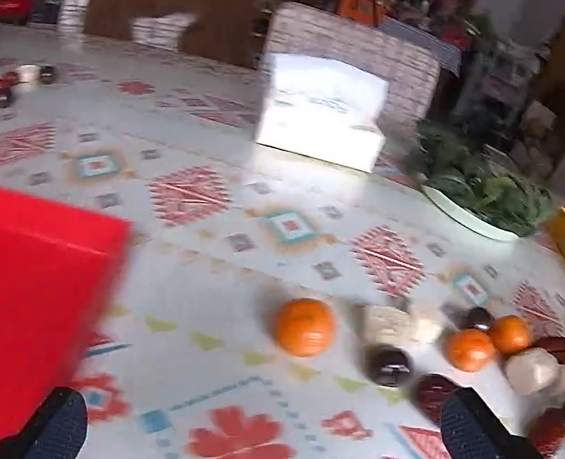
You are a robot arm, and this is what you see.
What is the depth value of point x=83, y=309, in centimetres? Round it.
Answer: 23 centimetres
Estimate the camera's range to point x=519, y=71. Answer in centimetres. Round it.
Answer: 336 centimetres
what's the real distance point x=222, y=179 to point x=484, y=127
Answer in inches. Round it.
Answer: 153 inches
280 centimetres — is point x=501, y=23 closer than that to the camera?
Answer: no
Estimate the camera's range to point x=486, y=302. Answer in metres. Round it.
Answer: 0.37 metres
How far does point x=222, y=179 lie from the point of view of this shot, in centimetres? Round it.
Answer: 40 centimetres
